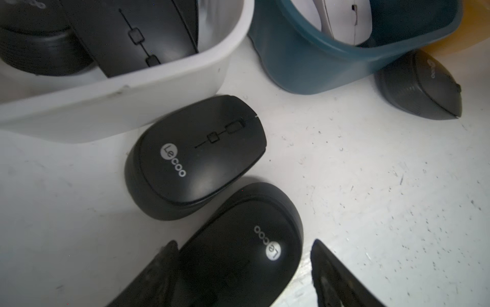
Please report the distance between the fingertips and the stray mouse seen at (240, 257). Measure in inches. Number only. 0.3
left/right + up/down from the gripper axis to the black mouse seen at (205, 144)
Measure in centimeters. left: 2.4, up: 4.4
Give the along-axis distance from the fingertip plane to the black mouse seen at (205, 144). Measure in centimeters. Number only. 3.3
